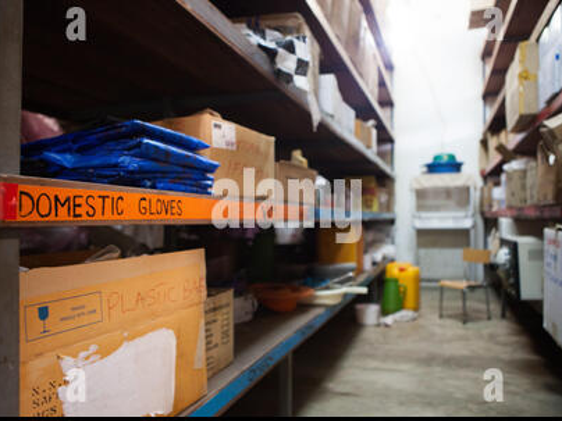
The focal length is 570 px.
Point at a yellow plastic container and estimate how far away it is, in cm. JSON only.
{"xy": [408, 281], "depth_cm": 484.0}
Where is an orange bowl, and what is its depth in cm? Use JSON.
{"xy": [280, 295], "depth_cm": 295.6}
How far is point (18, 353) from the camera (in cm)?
133.2
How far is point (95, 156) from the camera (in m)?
1.67
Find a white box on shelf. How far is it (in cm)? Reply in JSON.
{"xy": [328, 95], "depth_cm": 304.7}
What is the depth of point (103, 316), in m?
1.52
